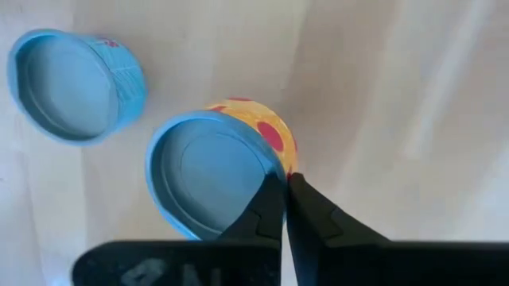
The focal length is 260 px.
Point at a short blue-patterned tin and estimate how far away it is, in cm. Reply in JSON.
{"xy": [78, 87], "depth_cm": 14.8}
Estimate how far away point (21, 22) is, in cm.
16.4
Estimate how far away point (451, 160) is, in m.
0.162
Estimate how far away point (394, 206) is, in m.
0.178
